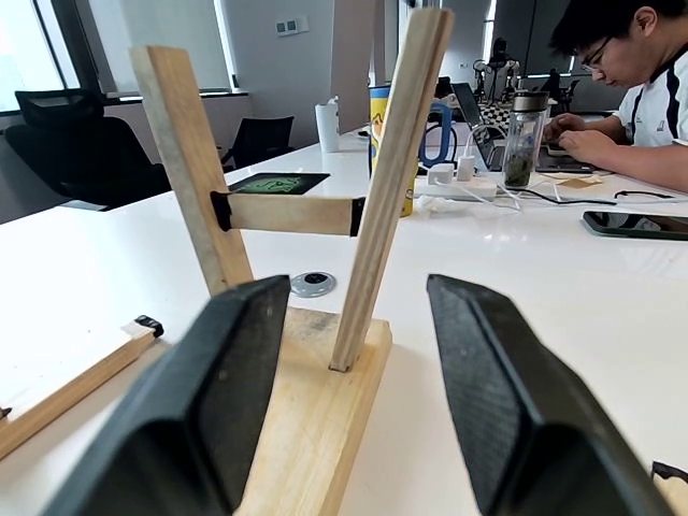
Quick one: depth of the point at <43, 338>, in millimeters?

337 mm.

What is the depth value of the point at <58, 325>, in millimeters?

357 mm.

How far do you reckon the point at <339, 340> is from the point at <417, 87>, in millimeters?

159 mm.

Which is farther from the spot the photo was taken from, the point at <320, 430> or the point at <417, 87>?

The point at <320, 430>.

farther from camera: the point at <339, 340> or the point at <635, 25>?

The point at <635, 25>.

What's the camera depth reading for the point at <377, 191>, in millimeters?

184 mm.

The point at <320, 430> and the point at <635, 25>: distance, in millimeters?

1092 mm.

